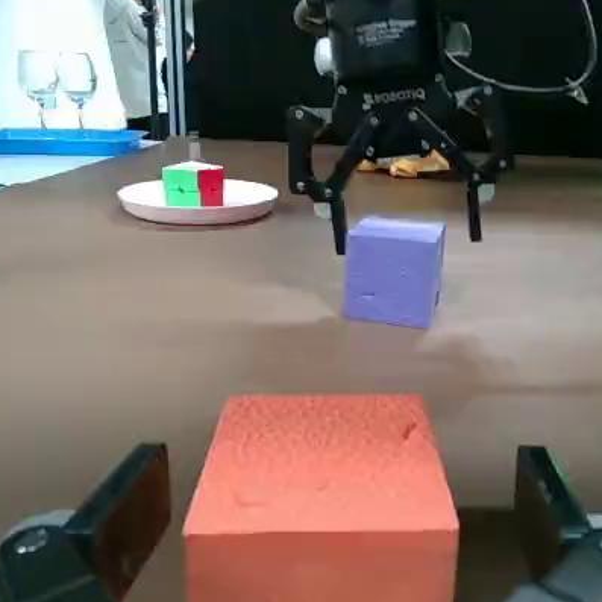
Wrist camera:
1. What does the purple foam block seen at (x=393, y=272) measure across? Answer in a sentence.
For the purple foam block seen at (x=393, y=272), the width is 2.5 inches.
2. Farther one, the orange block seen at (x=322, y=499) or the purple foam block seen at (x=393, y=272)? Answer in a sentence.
Of the orange block seen at (x=322, y=499) and the purple foam block seen at (x=393, y=272), the more distant from the viewpoint is the purple foam block.
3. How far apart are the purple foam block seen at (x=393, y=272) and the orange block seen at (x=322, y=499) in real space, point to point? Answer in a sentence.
A string stretched from the purple foam block seen at (x=393, y=272) to the orange block seen at (x=322, y=499) would measure 10.2 inches.
